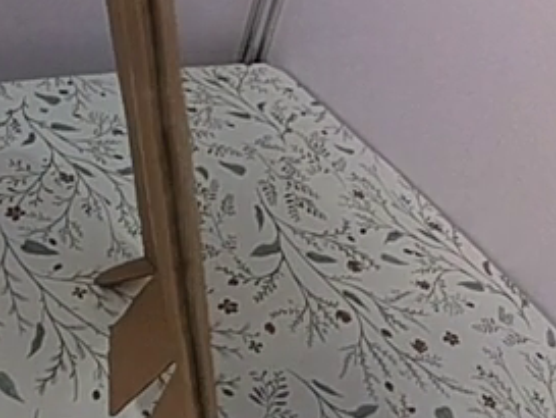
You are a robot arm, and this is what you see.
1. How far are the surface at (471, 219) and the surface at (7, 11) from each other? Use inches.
23.3 in or so.
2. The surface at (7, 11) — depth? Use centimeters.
It's 75.7 cm away.
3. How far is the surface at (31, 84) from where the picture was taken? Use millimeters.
It's 767 mm away.
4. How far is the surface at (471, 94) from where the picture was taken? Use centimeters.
Roughly 74.0 cm from the viewpoint.
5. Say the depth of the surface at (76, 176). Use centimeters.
Looks like 65.6 cm.
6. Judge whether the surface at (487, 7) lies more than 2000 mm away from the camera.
no
